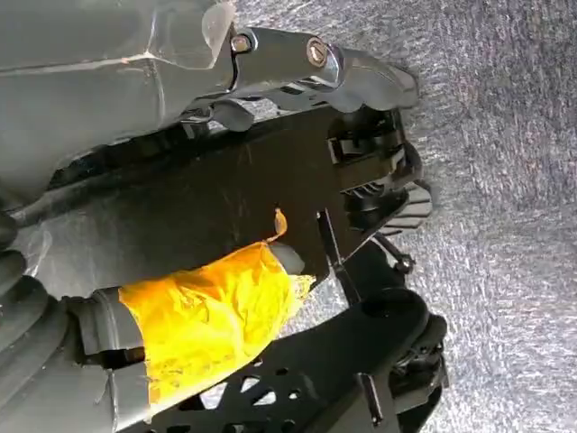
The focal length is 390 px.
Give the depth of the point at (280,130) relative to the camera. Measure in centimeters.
Around 15.4 cm

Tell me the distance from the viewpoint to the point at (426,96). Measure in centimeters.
Around 35.5 cm

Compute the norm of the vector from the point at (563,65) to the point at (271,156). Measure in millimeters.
Around 284 mm

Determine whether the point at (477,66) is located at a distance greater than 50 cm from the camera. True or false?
False

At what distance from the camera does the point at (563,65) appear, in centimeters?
Around 30.0 cm

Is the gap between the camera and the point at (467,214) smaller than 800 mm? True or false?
True

